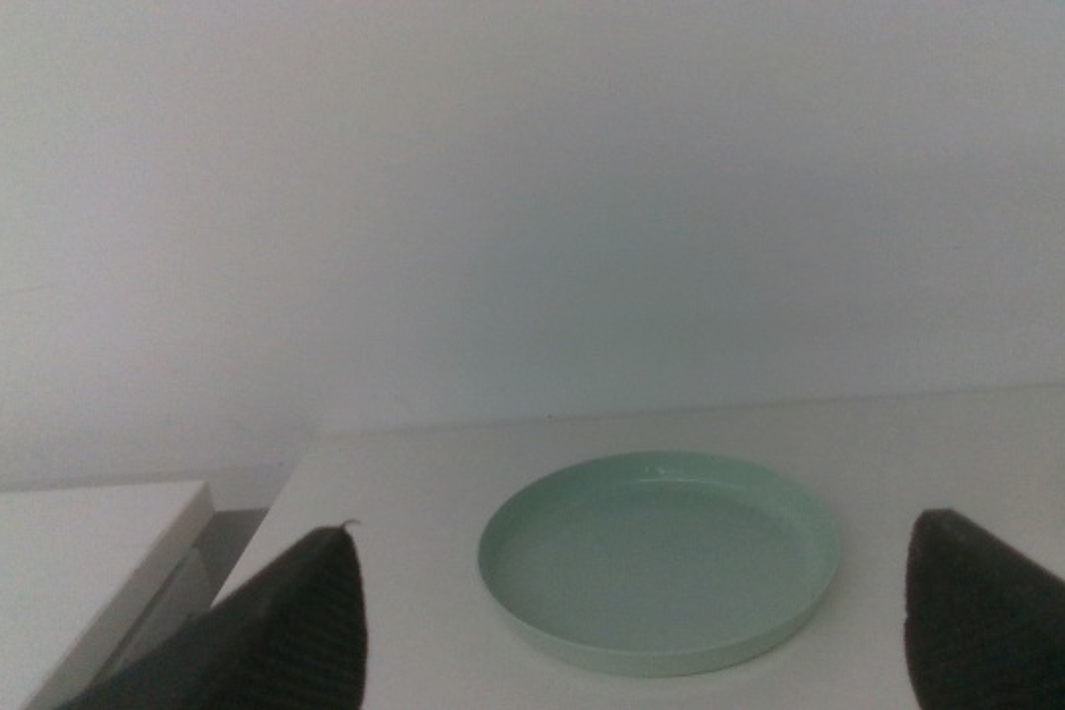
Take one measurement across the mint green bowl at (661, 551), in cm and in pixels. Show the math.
Actual size ~ 18.2 cm
Edge pixels: (480, 564), (837, 564)
Apparent size = 837 - 480 = 357 px
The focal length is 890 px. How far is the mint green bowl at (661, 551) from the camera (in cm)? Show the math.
Depth = focal length * actual size / apparent size = 890 * 18.2 / 357 = 45.4 cm
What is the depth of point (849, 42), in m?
0.561
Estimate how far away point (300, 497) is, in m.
0.568
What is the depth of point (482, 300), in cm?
61.7
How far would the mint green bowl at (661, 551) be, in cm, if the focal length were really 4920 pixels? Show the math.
Depth = focal length * actual size / apparent size = 4920 * 18.2 / 357 = 250.8 cm
